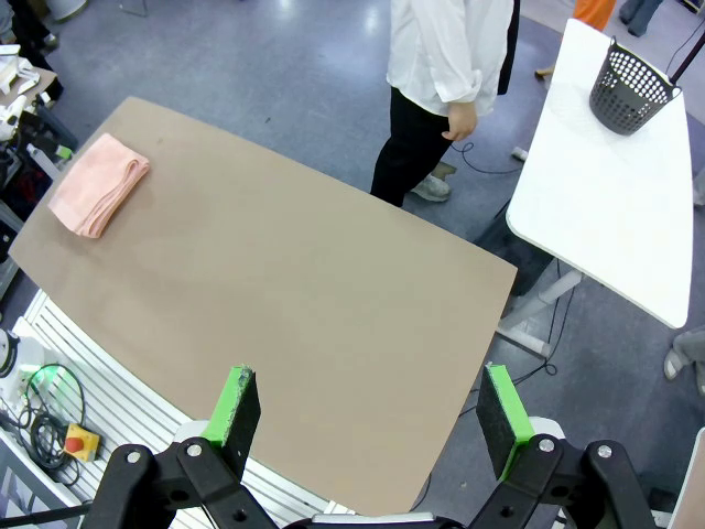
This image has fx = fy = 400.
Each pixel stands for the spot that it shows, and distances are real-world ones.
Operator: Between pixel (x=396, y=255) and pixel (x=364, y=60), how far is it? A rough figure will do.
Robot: I'd say 196 cm.
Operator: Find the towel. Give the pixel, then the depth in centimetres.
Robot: (x=100, y=184), 88 cm
